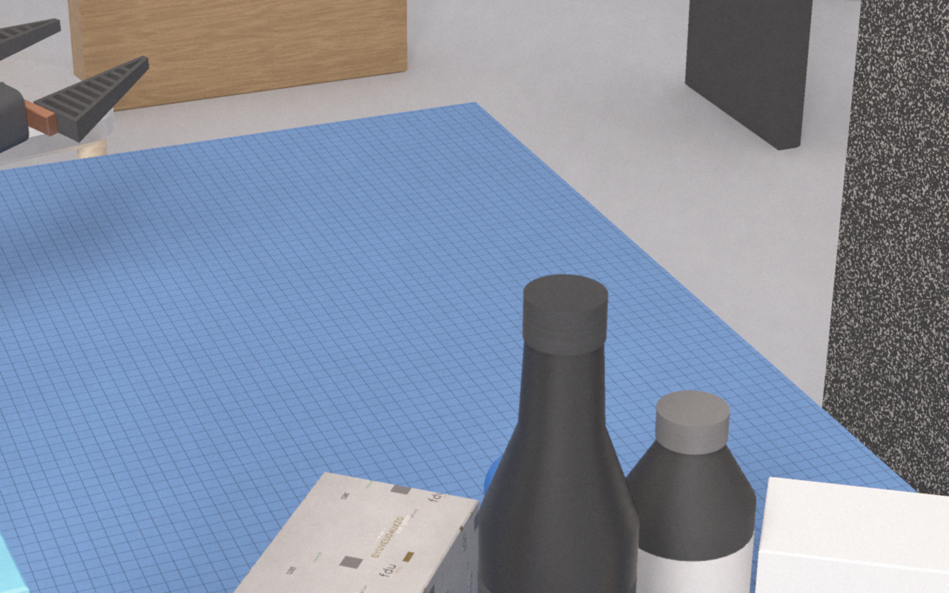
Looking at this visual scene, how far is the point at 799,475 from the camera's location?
1.06 meters

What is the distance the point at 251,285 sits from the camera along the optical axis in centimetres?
124.6

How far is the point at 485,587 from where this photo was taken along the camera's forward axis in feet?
2.51

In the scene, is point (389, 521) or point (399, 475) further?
point (399, 475)

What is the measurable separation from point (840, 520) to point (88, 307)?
514 mm

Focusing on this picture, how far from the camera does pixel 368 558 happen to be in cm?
86.4

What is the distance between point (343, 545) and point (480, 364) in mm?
300

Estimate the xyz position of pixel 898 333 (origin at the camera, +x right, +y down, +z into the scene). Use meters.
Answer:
(0.342, 0.030, 1.663)

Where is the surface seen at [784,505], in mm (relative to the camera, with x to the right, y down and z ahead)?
(135, 92, 902)

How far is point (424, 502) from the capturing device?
0.90 m

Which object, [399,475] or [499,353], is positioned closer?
[399,475]

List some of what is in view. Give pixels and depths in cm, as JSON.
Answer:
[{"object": "bottle", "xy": [692, 502], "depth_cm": 83.4}]

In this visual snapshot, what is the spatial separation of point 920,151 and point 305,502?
0.83 m

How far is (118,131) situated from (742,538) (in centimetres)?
237.0

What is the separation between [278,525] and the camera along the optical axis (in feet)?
3.31

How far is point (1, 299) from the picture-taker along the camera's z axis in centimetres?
122.6

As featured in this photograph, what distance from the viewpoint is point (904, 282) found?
1643mm

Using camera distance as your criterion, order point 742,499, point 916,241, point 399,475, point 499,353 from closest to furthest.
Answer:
point 742,499 → point 399,475 → point 499,353 → point 916,241
